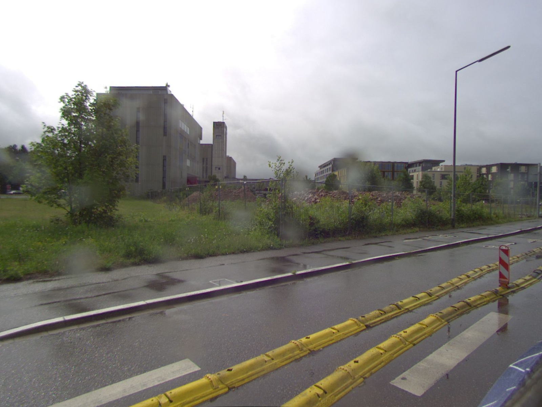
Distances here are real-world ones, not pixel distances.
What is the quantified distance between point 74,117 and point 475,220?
22807mm

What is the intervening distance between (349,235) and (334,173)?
6400cm

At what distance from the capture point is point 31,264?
5766 mm

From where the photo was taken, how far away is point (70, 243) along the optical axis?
27.8ft

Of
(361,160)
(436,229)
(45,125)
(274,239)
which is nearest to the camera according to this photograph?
(274,239)

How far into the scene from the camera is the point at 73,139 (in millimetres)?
11388

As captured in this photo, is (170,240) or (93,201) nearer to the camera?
(170,240)

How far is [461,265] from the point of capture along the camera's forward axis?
27.3 feet

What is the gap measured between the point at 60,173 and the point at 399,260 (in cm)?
1177

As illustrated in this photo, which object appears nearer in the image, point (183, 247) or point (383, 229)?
point (183, 247)

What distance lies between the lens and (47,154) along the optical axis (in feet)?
38.0

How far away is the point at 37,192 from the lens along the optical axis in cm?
1171

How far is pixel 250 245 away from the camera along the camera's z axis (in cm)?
909

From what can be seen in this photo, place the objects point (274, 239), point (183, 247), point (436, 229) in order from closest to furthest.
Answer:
point (183, 247) < point (274, 239) < point (436, 229)

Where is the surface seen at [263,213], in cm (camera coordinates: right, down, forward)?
(-28, 32, 1126)

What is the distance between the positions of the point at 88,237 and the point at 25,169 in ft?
20.6

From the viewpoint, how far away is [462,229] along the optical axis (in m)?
17.8

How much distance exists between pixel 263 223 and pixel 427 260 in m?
4.91

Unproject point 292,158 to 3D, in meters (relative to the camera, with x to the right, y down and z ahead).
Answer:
(0.74, -1.48, 11.66)

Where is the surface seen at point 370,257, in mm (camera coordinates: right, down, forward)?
(2483, 1309, 8618)

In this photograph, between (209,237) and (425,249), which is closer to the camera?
(209,237)

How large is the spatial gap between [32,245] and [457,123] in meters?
20.0

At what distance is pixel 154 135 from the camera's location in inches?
2969
